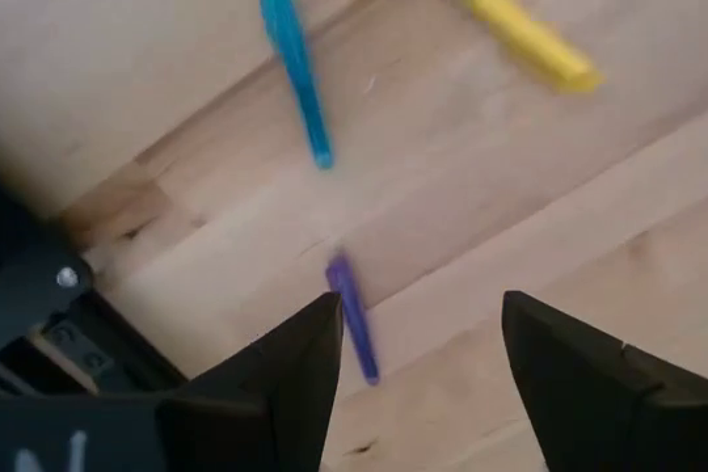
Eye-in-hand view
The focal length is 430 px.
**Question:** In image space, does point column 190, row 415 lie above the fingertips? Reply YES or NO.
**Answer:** NO.

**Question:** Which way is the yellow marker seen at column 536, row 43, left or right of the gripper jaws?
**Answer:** Right.

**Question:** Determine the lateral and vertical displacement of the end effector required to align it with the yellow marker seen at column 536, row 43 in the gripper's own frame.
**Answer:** Right by 58 mm, up by 74 mm.

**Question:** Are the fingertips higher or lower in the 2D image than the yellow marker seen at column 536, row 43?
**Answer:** Lower.

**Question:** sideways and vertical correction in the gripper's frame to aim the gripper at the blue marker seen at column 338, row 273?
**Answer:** Left by 38 mm, down by 43 mm.

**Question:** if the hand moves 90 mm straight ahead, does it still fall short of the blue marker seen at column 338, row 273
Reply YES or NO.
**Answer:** YES.

